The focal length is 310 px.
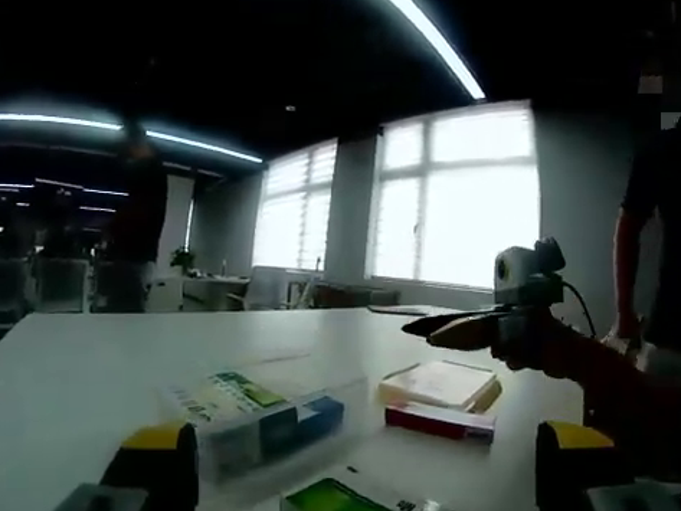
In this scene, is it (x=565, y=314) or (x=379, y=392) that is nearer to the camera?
(x=379, y=392)

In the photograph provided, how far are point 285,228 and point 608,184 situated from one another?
4.09 meters

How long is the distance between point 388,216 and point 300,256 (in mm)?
1498

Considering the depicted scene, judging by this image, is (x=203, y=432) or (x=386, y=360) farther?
(x=386, y=360)

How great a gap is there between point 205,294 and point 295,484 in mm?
4203

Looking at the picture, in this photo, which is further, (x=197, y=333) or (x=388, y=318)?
(x=388, y=318)

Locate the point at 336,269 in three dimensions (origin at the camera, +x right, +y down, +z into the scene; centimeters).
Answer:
(-5.4, 17.4, 370.8)

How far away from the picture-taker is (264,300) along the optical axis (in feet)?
11.14

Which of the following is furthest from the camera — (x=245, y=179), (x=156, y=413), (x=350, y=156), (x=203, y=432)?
(x=245, y=179)

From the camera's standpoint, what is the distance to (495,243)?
7.809ft

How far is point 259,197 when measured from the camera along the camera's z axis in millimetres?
5039

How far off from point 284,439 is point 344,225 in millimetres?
3466

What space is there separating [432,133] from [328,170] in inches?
61.06

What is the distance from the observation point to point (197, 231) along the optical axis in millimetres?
6380

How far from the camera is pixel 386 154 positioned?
338.9 cm

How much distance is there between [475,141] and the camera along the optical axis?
2598 mm

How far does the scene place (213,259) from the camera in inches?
232.92

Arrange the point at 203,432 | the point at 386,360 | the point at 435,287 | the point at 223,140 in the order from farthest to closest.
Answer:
the point at 223,140 > the point at 435,287 > the point at 386,360 > the point at 203,432

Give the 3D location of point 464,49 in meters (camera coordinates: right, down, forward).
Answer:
(1.001, -1.839, 2.065)

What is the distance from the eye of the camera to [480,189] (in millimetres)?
2532

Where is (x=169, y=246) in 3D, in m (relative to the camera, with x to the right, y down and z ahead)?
(-3.464, -0.247, 5.487)

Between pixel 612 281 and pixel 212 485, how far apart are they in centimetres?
254.2

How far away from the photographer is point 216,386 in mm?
296
